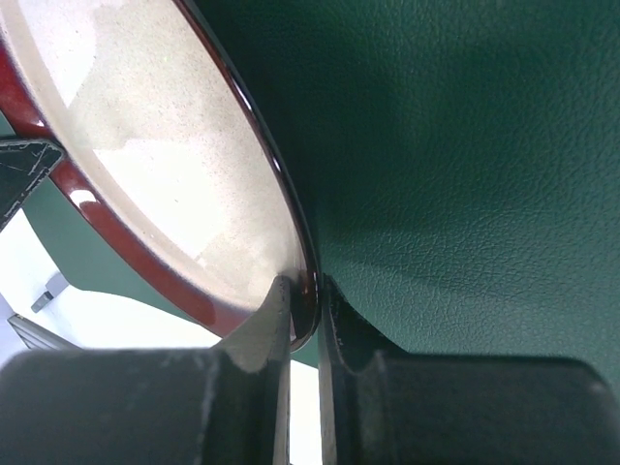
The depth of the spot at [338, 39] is 11.6 centimetres.
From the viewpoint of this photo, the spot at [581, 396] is 3.2 centimetres away.
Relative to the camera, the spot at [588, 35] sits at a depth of 8.6 centimetres.
